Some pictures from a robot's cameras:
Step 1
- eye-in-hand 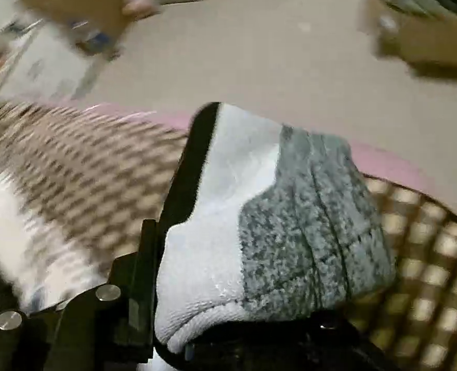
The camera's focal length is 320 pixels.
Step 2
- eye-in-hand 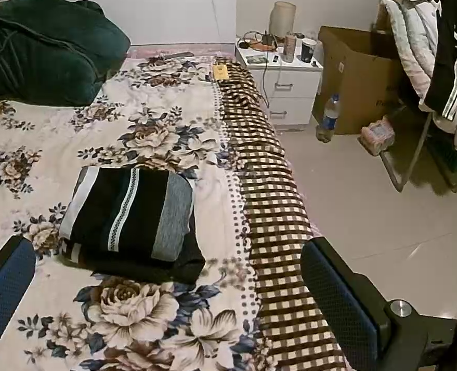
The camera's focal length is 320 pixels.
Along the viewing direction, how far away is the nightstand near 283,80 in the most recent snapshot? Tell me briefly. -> 1736 mm.
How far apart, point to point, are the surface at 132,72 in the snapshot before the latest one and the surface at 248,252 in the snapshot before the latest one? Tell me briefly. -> Around 1467 mm.
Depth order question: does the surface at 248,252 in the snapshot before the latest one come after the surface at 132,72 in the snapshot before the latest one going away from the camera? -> no
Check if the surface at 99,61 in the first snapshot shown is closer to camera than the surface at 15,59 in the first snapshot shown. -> no
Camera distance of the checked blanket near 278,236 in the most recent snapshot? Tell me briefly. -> Roughly 824 mm.
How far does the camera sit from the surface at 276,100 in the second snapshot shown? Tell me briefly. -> About 1832 mm.
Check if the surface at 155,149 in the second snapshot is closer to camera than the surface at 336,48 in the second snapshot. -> yes
